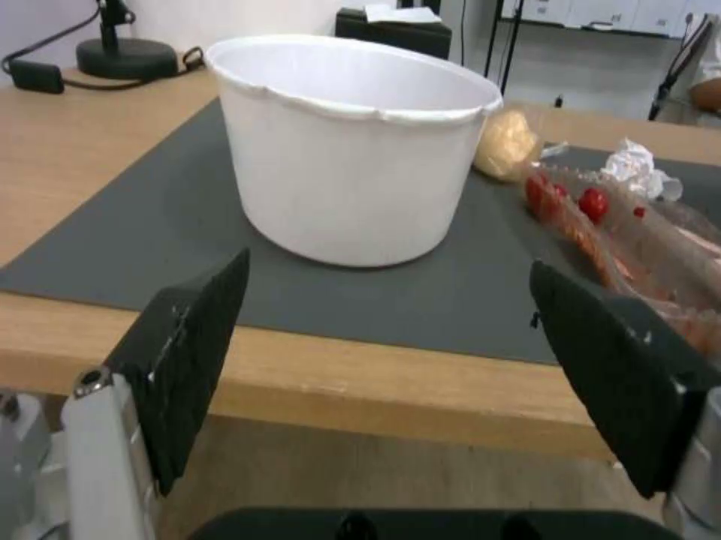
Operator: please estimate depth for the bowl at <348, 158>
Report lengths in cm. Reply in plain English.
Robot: Close to 21.9 cm.
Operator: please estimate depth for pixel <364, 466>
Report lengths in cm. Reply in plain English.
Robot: Close to 104.8 cm.
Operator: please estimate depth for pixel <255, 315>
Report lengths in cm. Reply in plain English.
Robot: Close to 22.8 cm.
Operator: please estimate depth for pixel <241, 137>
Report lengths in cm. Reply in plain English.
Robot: Close to 24.1 cm.
